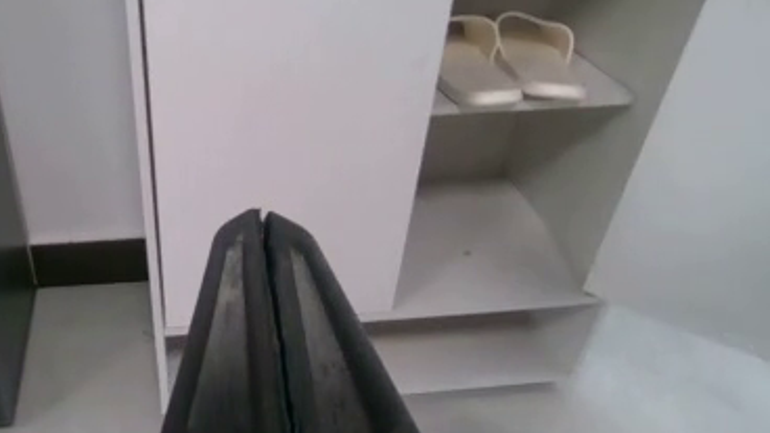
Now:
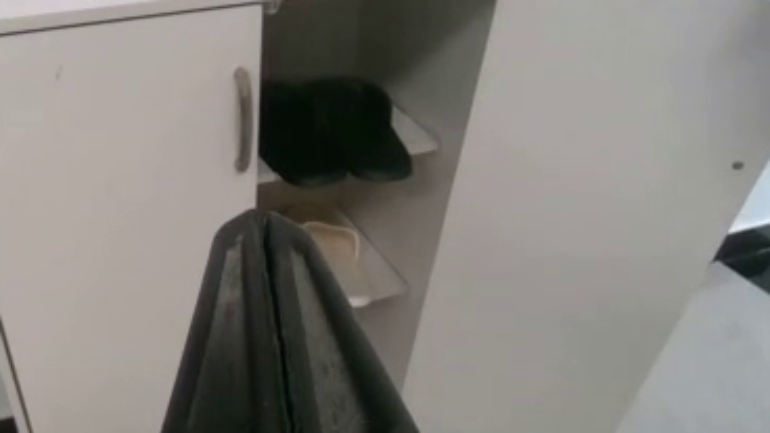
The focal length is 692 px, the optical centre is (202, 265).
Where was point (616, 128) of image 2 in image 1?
out of view
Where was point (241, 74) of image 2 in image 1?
out of view
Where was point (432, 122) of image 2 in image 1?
out of view
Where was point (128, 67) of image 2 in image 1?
out of view
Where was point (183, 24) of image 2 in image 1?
out of view
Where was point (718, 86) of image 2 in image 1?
out of view
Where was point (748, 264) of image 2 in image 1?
out of view
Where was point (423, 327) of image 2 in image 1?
[656, 125]
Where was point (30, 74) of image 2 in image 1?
out of view
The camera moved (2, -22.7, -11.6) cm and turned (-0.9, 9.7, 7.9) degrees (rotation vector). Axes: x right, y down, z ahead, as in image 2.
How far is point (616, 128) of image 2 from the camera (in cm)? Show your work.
Same point in image 1: out of view, so can't triangulate
Estimated depth ≈ 52.4 cm
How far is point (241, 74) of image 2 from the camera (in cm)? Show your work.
Same point in image 1: out of view, so can't triangulate
Estimated depth ≈ 46.7 cm
